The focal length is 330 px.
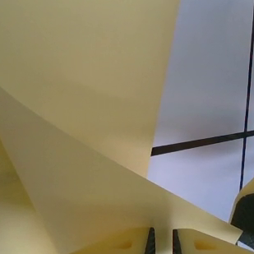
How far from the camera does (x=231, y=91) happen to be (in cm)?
18.9

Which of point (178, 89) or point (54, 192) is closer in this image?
point (54, 192)

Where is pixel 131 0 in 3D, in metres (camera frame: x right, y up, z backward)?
(0.002, 0.050, -0.128)

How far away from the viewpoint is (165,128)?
5.94 inches

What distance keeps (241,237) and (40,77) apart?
8.6 centimetres

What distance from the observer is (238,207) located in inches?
4.18

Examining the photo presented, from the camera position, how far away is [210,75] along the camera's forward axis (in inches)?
6.72

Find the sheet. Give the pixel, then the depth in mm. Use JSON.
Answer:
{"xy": [63, 48], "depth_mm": 110}

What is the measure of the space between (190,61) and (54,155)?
0.275 feet

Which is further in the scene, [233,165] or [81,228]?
[233,165]

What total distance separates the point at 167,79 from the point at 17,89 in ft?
0.230

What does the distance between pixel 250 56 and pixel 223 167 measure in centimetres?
7.3

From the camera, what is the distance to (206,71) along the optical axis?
168mm

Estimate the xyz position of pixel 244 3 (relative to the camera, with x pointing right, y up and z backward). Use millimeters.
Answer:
(70, 74, -187)

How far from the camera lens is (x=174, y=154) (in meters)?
0.158

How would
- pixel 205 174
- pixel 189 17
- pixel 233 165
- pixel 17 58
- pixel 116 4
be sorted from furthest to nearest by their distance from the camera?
pixel 233 165
pixel 205 174
pixel 189 17
pixel 116 4
pixel 17 58

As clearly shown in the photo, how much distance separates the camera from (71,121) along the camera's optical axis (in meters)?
0.116

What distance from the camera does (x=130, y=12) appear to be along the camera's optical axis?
128mm
